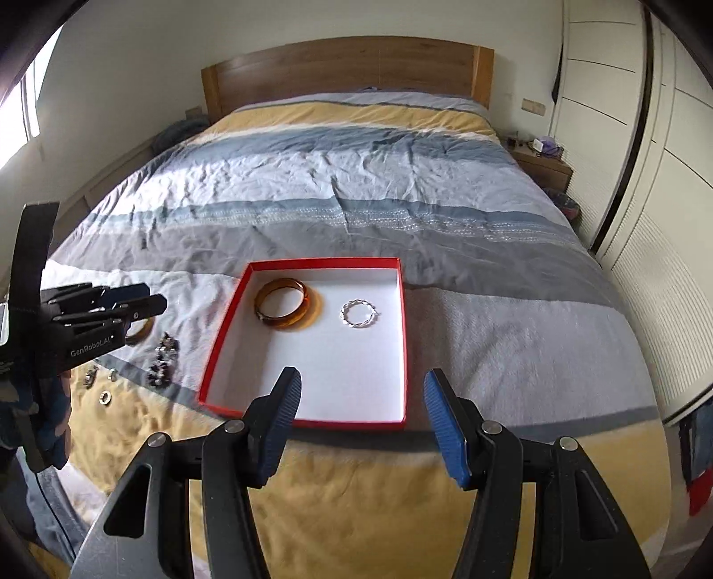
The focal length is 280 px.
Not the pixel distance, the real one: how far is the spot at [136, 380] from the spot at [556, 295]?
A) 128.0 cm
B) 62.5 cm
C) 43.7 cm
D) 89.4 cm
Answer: B
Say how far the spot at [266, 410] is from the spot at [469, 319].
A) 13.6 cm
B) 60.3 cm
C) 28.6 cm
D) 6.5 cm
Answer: C
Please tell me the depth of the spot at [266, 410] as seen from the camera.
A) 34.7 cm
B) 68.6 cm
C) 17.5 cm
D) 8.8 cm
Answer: D
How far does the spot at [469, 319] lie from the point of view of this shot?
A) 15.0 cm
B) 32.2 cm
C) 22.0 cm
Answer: B
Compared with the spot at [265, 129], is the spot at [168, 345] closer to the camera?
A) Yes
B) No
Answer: A
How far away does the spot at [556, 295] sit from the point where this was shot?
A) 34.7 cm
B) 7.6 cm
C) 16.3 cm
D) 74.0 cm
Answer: A
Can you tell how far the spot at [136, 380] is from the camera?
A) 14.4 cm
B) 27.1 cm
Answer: B
